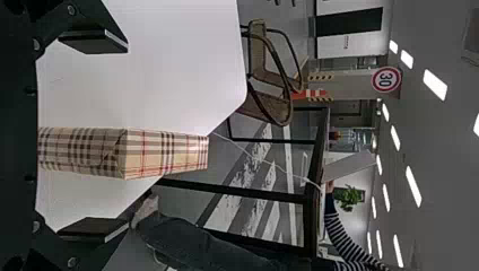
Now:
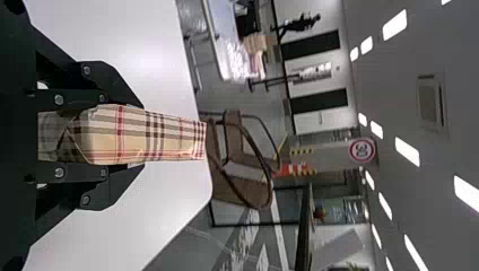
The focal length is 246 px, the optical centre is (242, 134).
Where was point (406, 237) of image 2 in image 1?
[408, 168]
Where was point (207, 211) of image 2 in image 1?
[225, 125]
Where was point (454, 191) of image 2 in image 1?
[473, 127]
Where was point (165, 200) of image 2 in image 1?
[209, 91]
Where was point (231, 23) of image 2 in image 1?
out of view
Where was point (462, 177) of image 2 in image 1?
out of view
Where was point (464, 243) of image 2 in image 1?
[464, 176]
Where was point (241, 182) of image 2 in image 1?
[263, 98]
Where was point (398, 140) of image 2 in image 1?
[427, 73]
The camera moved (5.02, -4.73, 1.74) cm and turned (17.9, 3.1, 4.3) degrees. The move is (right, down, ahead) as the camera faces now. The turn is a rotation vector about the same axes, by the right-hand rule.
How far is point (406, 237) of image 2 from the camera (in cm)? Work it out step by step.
In image 1: (408, 168)
Lens distortion: small
Without the rotation = (408, 168) rotated by (-17.9, -3.1, -4.3) degrees = (408, 236)
Parallax in x = 408 − 406 = 2 px, too small to triangulate
Depth by eye ≈ 550.3 cm
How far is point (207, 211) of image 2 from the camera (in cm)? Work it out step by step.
In image 1: (225, 125)
Lens distortion: small
Without the rotation = (225, 125) rotated by (-17.9, -3.1, -4.3) degrees = (213, 206)
Parallax in x = 213 − 207 = 6 px, too small to triangulate
Depth by eye ≈ 226.3 cm
